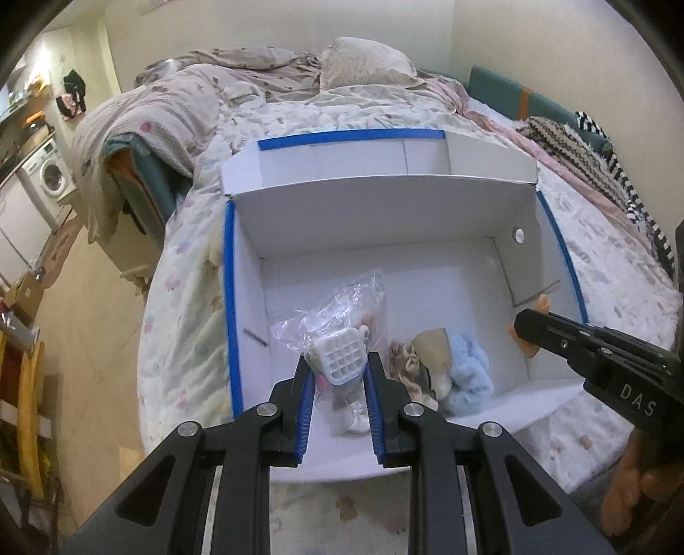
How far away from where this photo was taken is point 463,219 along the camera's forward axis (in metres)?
0.290

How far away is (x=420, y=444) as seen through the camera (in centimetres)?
6.3

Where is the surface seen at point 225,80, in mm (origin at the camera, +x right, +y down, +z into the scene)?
(-453, -840, 730)

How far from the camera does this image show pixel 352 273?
1.041 feet

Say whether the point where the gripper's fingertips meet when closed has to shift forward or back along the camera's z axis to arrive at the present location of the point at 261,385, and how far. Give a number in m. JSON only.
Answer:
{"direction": "forward", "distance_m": 0.095}

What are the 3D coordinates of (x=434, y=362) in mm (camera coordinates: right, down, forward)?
(92, 69, 236)

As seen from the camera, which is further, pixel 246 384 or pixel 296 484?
pixel 296 484

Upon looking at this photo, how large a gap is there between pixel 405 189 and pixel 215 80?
1.008 meters

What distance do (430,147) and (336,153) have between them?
177 millimetres

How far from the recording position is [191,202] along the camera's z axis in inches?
16.75

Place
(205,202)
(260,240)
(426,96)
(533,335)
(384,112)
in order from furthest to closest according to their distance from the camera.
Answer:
(426,96) → (384,112) → (205,202) → (260,240) → (533,335)

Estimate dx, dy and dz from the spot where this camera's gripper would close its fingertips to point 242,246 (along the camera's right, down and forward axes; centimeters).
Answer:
(-9.0, -7.6, 10.0)

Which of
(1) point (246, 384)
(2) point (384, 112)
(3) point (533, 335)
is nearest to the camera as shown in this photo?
(3) point (533, 335)

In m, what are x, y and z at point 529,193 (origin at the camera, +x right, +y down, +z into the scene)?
(0.225, -0.115, 0.238)

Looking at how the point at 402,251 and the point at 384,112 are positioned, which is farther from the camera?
the point at 384,112

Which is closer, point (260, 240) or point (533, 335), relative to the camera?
point (533, 335)

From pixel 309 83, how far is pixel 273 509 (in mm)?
1436

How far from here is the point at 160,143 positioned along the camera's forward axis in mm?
354

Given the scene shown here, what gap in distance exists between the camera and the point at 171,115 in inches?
14.41

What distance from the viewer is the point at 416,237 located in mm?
320

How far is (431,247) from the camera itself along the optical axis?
33.2 centimetres

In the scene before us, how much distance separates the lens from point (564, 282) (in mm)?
211

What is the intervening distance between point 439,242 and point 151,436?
1.497 feet

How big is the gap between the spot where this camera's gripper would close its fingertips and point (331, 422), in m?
0.157

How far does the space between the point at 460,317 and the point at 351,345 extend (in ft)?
0.780

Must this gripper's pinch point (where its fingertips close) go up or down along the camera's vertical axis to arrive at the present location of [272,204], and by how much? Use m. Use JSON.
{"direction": "up", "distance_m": 0.113}

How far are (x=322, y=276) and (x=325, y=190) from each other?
11.7cm
